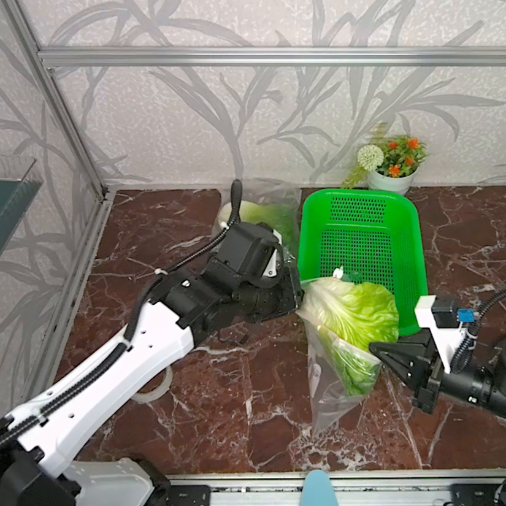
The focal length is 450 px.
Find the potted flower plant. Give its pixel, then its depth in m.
(391, 166), 1.101 m
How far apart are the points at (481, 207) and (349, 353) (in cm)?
73.8
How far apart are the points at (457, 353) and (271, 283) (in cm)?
26.5
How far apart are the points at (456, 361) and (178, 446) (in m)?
0.548
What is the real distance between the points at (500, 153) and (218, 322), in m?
0.968
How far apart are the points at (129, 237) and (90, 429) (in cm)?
74.5
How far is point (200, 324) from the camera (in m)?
0.512
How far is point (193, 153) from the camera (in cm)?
118.6
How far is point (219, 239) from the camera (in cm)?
57.6
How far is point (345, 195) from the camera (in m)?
1.091
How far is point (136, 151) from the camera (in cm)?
117.7
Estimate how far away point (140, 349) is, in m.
0.472
